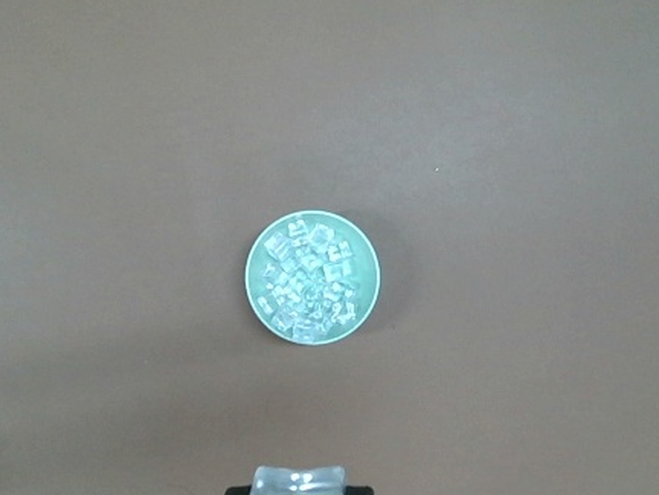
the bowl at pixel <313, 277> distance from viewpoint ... 23.8 inches
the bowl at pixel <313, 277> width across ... 5.3 inches
